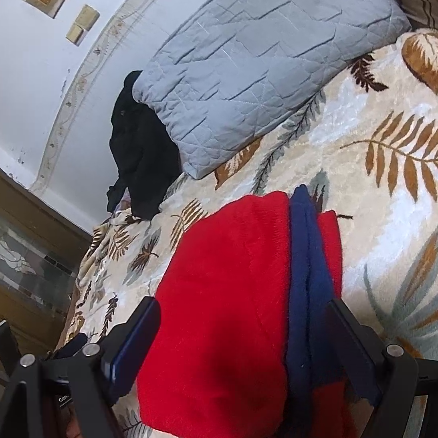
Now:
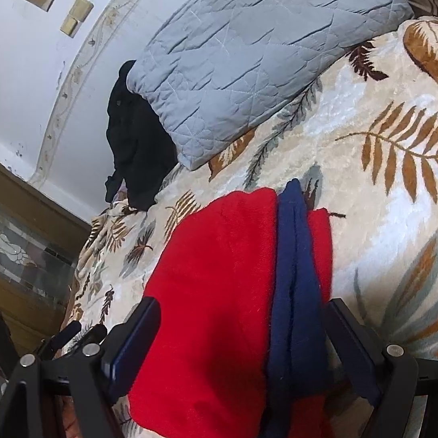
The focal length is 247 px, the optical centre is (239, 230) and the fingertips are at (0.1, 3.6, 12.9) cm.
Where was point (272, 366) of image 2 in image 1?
[291, 356]
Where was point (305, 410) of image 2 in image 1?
[325, 397]
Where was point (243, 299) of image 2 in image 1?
[261, 294]
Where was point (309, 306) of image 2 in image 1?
[323, 299]
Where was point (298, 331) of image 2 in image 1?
[315, 322]
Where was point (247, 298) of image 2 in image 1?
[264, 293]
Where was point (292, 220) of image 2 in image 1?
[304, 221]
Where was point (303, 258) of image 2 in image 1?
[316, 256]
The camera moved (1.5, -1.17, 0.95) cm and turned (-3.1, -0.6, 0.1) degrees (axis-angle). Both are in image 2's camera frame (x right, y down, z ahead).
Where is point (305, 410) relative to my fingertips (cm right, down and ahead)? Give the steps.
In image 1: (325, 397)
Lens distortion: too large to triangulate
Depth by eye ≈ 11.3 cm
Right of the camera ≈ 3.9 cm
Down from the camera ≈ 10.6 cm
From the fingertips = (right, down, depth) - fingertips = (3.9, 10.6, 11.3) - (0.1, 3.6, 12.9) = (3.8, 7.0, -1.6) cm
Would closing now pinch that exact spot? no
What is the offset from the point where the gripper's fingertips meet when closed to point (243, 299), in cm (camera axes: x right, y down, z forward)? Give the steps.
In image 1: (261, 294)
Lens distortion: small
With the camera's turn undone = (261, 294) rotated by (3.1, 0.6, -0.1) degrees = (263, 280)
Parallax in x = 263 - 243 = 20 px
Pixels from centre = 263 - 239 = 24 px
Depth = (focal length * move right - pixels from centre * move ahead) / parallax = (247 * 1.5 - 24 * 0.95) / 20 = (370.5 - 22.8) / 20 = 347.7 / 20 = 17.4 cm
Right of the camera = (x - centre x) * depth / focal length = (243 - 239) * 17.4 / 247 = 0.3 cm
Down from the camera = (y - centre y) * depth / focal length = (299 - 230) * 17.4 / 247 = 4.9 cm
From the fingertips = (right, down, depth) - fingertips = (0.3, 4.9, 17.4) - (0.1, 3.6, 12.9) = (0.2, 1.3, 4.5) cm
Would closing now pinch that exact spot? no
